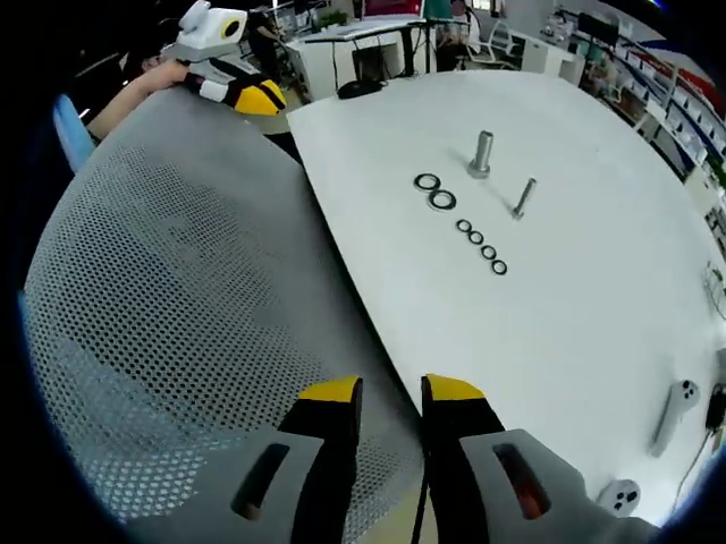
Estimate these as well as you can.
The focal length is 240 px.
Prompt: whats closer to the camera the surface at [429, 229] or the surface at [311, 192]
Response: The surface at [429, 229].

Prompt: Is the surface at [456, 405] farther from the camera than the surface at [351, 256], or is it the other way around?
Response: The surface at [351, 256].

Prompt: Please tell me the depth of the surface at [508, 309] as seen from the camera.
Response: 0.212 m.

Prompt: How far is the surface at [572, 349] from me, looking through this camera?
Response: 0.181 m.

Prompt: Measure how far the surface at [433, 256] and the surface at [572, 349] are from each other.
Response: 0.185 m.

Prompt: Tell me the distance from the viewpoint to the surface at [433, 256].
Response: 0.249 m.

